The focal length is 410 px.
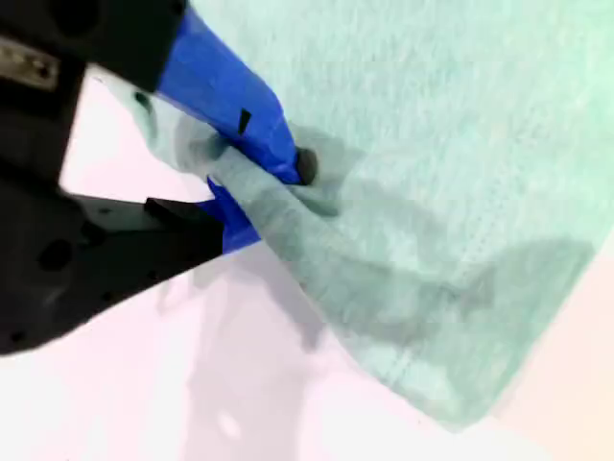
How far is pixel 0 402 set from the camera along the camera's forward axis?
227mm

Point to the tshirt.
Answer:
(431, 144)

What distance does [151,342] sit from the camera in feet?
0.60
